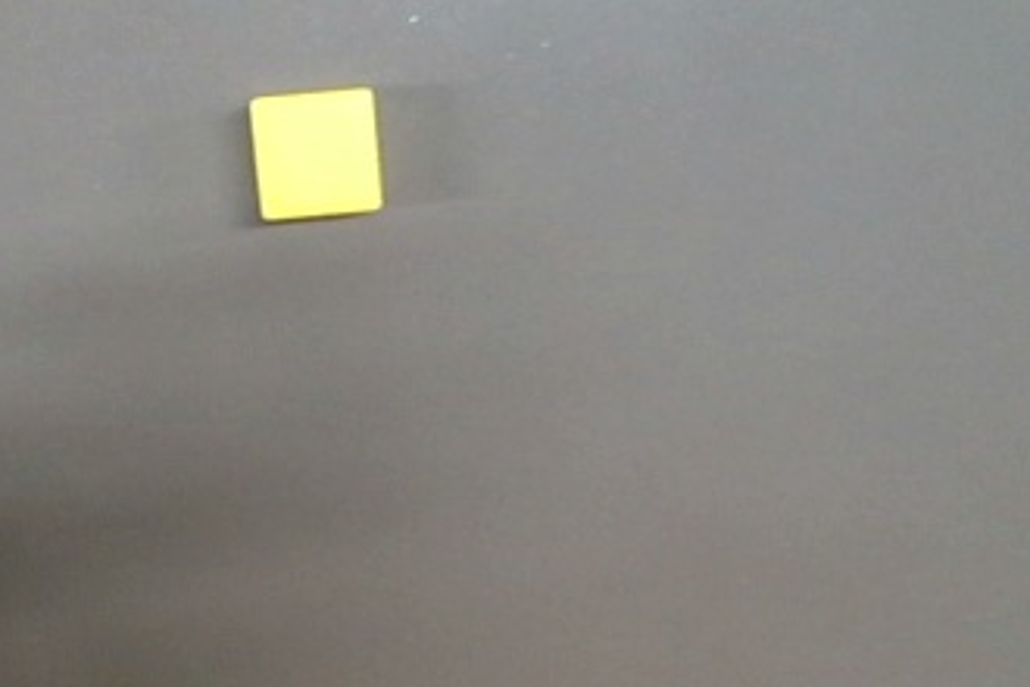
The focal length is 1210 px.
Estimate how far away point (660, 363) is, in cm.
57.3
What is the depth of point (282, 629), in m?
0.62
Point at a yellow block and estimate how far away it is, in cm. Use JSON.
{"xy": [316, 157], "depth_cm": 51.0}
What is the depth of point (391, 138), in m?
0.54
